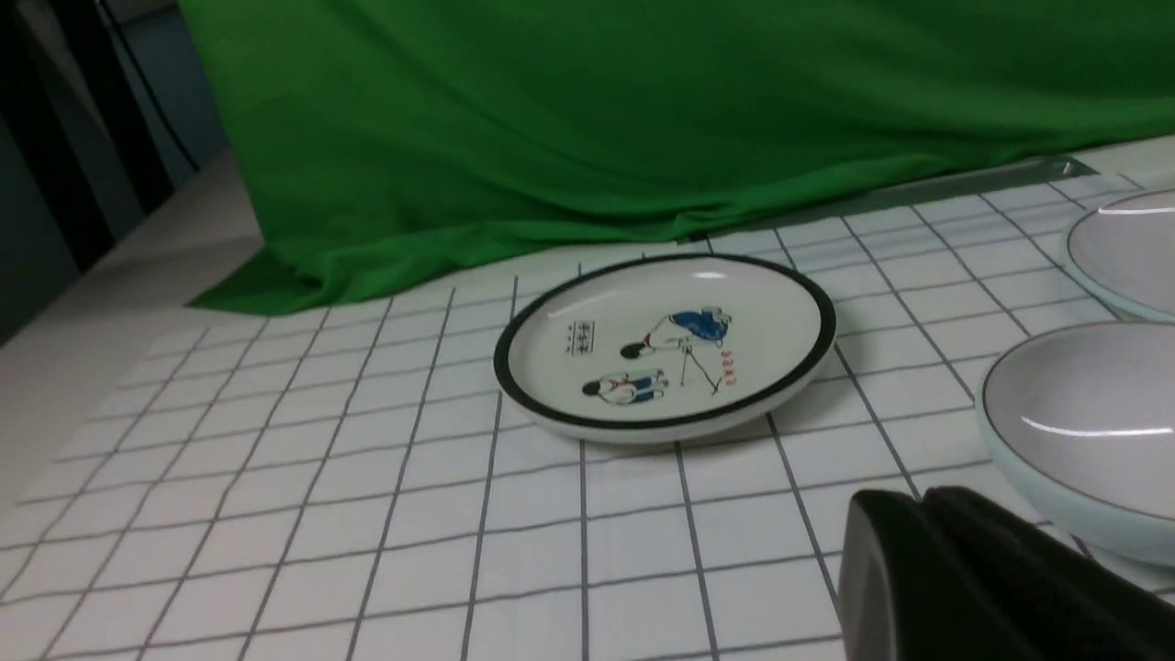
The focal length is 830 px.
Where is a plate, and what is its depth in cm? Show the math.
Location: (675, 342)
Opposite edges: (496, 374), (835, 322)
Size in the image = √((835 − 496)² + (374 − 322)²) = 343 px
True size ≈ 18.2 cm
Distance = focal length × true size / size in the image = 830 × 18.2 / 343 = 44.0 cm
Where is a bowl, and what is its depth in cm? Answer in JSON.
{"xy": [1075, 405], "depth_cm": 37.3}
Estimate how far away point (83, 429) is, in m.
0.530
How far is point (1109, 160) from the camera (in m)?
0.595
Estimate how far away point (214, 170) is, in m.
1.040
